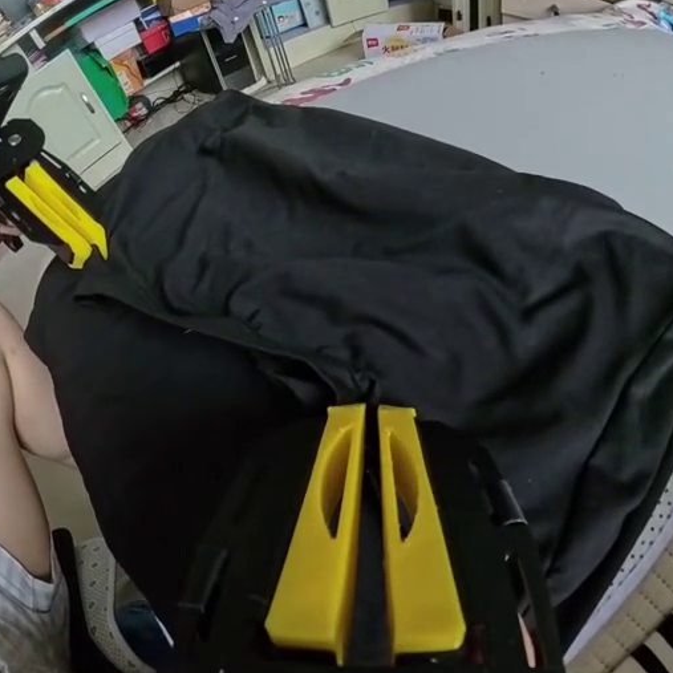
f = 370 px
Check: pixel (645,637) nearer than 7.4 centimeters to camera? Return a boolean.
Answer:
False
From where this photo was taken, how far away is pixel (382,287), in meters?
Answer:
0.31 meters from the camera.
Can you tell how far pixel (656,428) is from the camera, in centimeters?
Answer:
Roughly 20 centimeters from the viewpoint.
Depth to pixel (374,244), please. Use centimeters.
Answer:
Looks like 33 centimeters.
